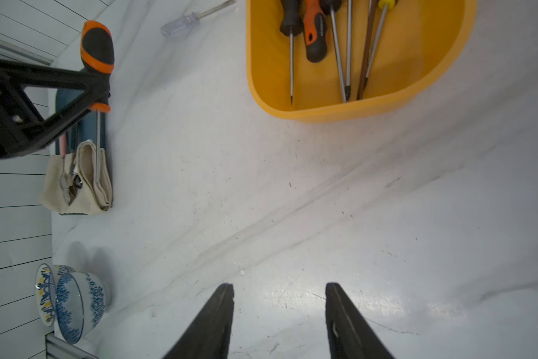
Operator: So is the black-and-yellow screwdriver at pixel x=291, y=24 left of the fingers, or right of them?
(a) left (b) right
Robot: b
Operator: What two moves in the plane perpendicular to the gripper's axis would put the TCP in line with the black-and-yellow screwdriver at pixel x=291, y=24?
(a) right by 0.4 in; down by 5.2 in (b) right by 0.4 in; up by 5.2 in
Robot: b
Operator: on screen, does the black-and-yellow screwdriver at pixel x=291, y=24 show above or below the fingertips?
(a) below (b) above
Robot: b
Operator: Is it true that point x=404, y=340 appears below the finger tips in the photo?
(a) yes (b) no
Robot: a
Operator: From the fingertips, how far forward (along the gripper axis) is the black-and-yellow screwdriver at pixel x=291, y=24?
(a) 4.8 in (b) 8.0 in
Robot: b
